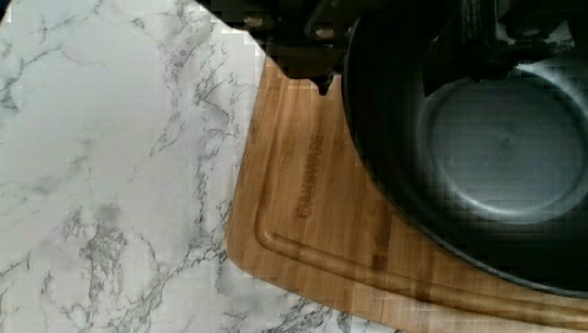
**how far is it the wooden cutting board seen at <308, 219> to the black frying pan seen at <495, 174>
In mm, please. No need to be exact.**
approx 100 mm

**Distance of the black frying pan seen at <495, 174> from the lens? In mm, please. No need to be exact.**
Its depth is about 223 mm.

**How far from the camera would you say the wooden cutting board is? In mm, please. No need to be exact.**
I'd estimate 225 mm.

